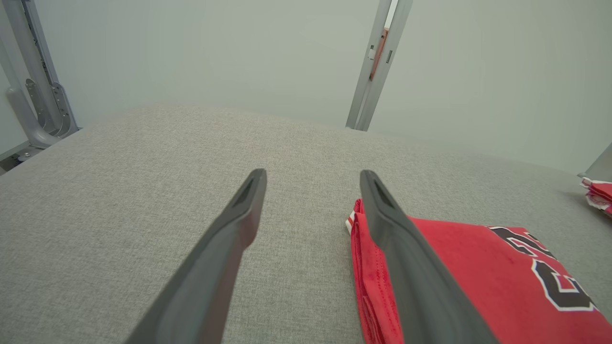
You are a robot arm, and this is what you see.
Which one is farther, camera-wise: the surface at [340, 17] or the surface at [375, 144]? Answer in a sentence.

The surface at [340, 17] is deeper.

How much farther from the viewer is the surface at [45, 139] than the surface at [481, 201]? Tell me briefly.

Around 37.9 centimetres deeper.

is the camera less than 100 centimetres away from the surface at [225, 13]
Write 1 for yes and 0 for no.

1

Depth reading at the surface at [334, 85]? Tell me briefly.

73.6 centimetres or so.

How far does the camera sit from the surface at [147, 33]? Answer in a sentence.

I'd say 66.4 centimetres.

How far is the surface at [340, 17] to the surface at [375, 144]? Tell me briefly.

Roughly 42.4 centimetres.

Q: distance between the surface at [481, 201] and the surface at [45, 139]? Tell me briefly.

Best guess: 115.6 centimetres.

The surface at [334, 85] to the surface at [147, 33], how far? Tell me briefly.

roughly 57.6 centimetres

